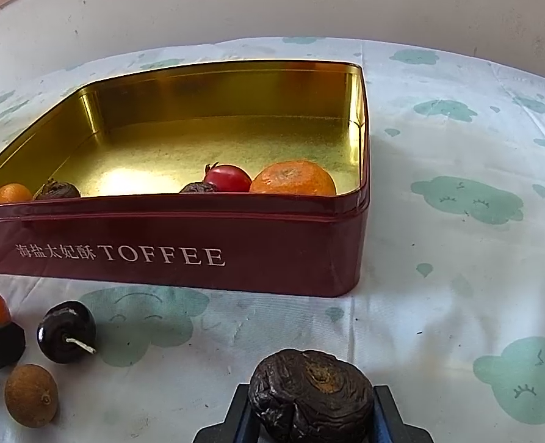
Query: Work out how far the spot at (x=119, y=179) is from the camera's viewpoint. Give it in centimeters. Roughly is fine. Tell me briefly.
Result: The distance between the lens and the spot at (x=119, y=179) is 25 centimeters.
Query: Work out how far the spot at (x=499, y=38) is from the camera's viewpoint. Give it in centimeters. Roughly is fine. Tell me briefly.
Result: The distance between the lens and the spot at (x=499, y=38) is 52 centimeters.
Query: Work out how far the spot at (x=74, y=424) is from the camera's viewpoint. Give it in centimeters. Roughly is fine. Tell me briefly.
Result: The distance between the lens and the spot at (x=74, y=424) is 12 centimeters.
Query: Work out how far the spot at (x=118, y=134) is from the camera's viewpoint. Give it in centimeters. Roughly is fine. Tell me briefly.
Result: The distance between the lens and the spot at (x=118, y=134) is 31 centimeters.
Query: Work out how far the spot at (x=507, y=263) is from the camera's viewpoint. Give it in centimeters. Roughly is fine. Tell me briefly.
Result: The distance between the lens and the spot at (x=507, y=263) is 16 centimeters.
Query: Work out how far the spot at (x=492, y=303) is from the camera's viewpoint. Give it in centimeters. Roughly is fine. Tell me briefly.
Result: The distance between the lens and the spot at (x=492, y=303) is 15 centimeters.
